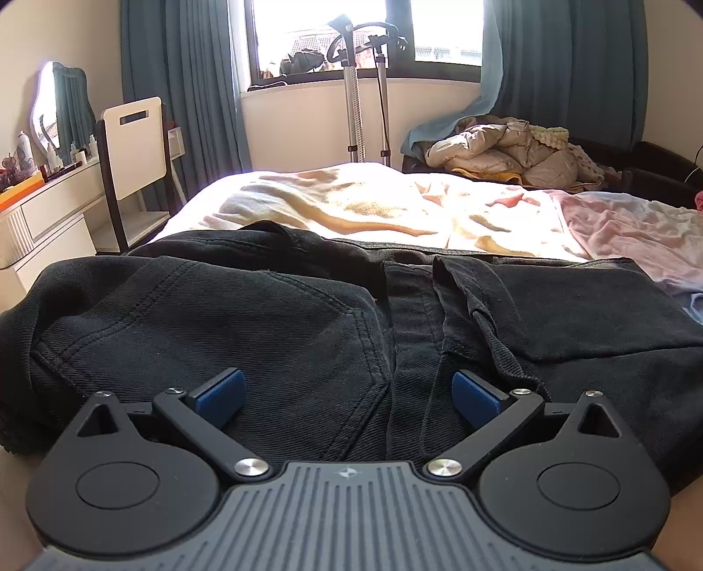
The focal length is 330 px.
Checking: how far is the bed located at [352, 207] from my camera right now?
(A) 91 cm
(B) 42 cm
(B)

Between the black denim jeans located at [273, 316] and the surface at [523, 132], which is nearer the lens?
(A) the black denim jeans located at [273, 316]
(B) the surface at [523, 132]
(A)

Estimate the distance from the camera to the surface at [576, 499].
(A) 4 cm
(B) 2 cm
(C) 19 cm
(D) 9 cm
(A)

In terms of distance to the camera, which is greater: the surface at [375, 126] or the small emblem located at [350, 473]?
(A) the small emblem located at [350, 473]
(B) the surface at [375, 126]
(B)

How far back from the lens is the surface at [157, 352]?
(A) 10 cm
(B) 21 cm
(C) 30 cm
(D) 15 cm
(D)

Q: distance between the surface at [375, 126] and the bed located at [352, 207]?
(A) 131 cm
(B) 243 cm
(A)

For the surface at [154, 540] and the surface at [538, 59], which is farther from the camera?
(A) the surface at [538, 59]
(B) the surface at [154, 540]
(A)

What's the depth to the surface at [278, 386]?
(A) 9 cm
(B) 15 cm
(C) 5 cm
(B)

